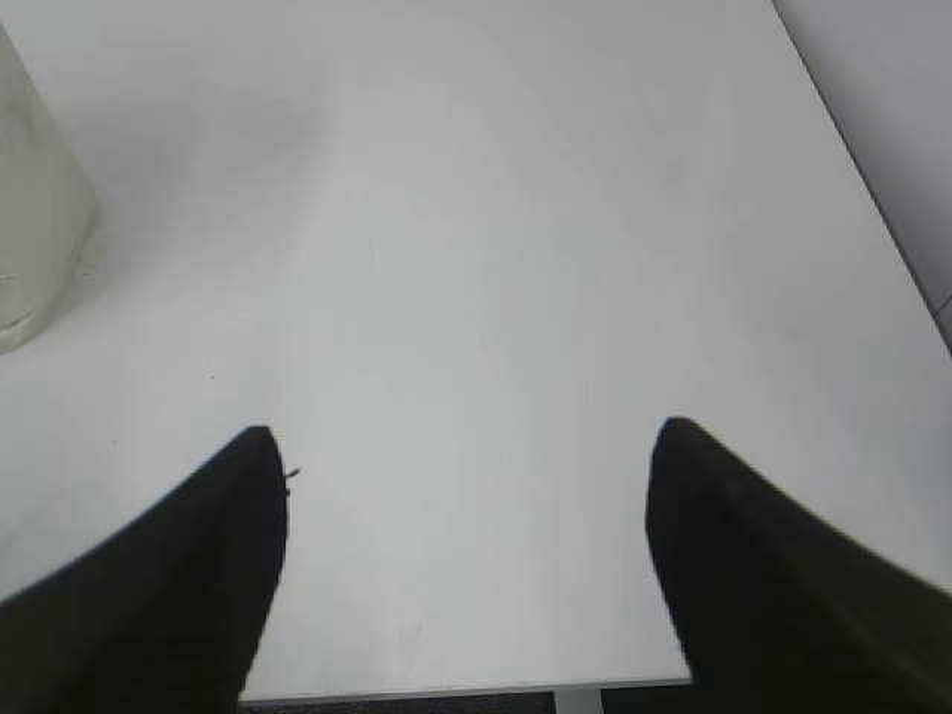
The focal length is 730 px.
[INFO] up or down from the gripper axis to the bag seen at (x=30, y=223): Down.
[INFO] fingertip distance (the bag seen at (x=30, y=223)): 34.9 cm.
